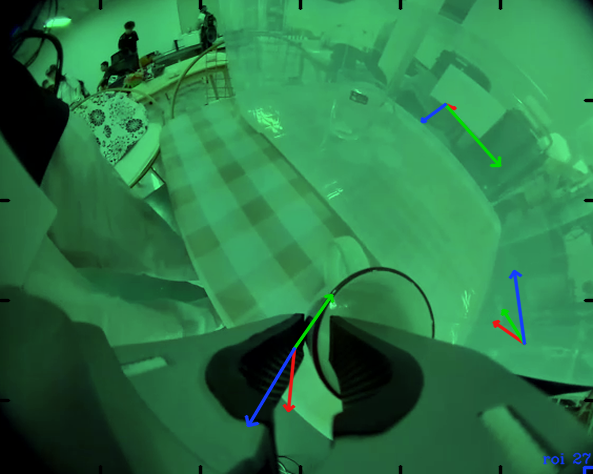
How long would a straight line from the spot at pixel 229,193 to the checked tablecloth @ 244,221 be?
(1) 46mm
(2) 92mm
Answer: (1)
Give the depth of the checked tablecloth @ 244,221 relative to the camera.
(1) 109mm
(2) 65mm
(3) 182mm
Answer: (3)
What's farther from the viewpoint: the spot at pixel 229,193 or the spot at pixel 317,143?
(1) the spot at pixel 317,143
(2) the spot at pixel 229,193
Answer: (1)
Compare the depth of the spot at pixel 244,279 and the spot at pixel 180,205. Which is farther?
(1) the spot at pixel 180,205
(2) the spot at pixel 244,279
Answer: (1)
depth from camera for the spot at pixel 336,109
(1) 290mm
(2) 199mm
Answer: (1)
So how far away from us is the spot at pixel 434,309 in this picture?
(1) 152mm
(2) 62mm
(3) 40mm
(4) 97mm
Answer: (1)
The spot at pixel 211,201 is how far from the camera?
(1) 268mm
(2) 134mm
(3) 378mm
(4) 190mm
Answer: (4)
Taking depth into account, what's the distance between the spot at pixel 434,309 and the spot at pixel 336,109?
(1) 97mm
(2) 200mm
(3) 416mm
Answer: (3)
